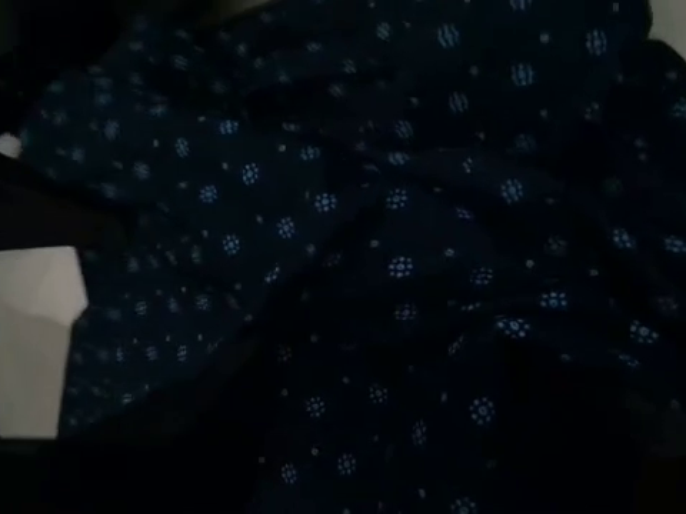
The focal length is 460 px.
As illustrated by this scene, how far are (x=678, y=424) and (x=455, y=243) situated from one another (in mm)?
68

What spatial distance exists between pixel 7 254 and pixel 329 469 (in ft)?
1.189

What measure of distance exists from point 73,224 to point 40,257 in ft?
0.678

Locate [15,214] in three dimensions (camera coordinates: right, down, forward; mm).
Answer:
(-115, -15, 159)

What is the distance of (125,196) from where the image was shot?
159mm

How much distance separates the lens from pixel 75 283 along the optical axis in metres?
0.298

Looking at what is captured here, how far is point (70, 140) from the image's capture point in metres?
0.159

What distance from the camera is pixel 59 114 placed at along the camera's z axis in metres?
0.158

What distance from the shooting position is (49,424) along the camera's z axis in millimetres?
318

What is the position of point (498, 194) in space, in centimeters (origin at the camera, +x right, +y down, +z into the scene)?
(4.1, -1.6, 12.3)

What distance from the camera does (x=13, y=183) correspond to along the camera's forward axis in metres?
0.152

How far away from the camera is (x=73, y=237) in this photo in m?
0.166

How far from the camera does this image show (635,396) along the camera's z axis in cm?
6.9

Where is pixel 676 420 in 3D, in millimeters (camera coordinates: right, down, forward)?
(45, 22, 62)

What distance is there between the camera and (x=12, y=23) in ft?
0.614
